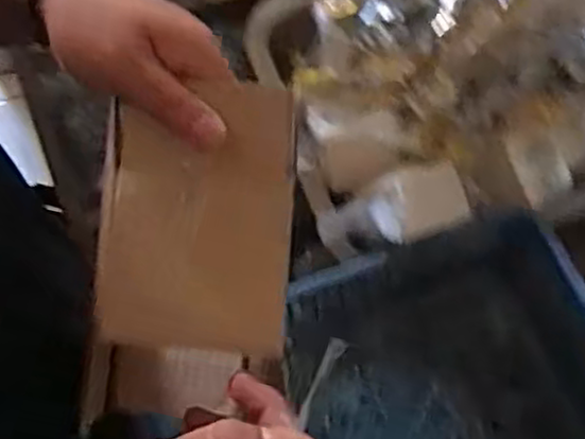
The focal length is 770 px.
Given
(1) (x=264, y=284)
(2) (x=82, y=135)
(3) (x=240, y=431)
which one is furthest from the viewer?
(2) (x=82, y=135)

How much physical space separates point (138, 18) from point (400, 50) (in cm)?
24.4

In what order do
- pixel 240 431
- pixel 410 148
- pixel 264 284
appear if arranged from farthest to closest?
1. pixel 410 148
2. pixel 264 284
3. pixel 240 431

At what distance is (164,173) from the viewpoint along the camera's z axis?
1.139 ft

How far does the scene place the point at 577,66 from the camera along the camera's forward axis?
1.844 feet

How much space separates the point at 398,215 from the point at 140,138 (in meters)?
0.216

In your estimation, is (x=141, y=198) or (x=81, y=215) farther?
(x=81, y=215)

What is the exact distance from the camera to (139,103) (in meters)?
0.341

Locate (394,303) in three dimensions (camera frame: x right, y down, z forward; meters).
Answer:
(0.078, 0.065, 0.606)

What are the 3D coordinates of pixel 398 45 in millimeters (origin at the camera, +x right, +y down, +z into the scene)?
(71, -117, 526)

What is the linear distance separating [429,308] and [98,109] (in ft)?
1.037

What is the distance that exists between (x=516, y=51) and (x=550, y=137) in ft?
0.231

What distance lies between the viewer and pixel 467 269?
0.580m

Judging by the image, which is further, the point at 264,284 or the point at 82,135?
the point at 82,135

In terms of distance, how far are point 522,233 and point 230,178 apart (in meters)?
0.273

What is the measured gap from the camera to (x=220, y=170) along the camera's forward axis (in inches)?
13.68

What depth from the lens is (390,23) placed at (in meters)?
0.534

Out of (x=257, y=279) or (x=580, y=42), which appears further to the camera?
(x=580, y=42)

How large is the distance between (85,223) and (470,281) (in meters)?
0.294

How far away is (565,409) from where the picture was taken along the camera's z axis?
1.825 feet

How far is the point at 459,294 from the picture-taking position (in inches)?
23.19

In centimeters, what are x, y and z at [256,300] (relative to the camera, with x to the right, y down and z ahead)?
(-1.6, 3.6, 33.9)

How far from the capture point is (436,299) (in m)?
0.596
